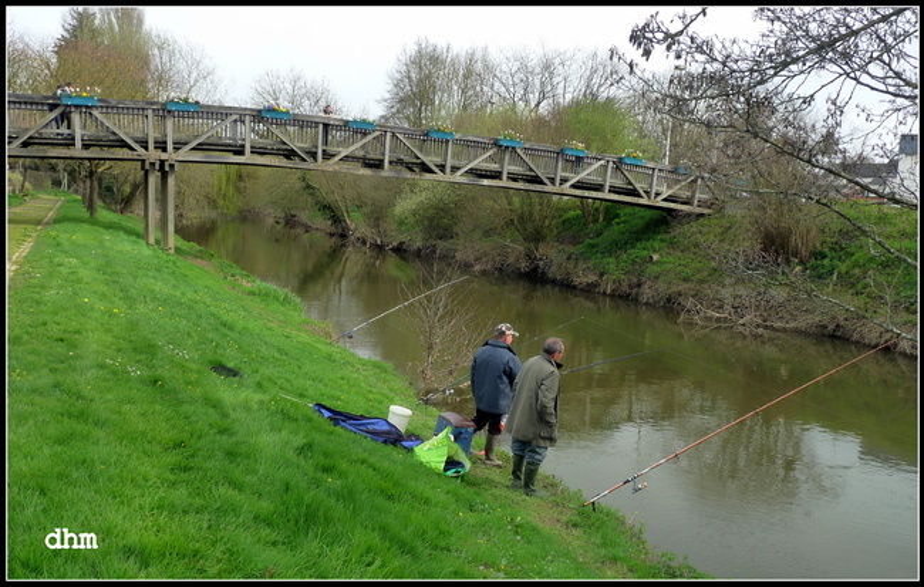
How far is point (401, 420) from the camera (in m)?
7.984
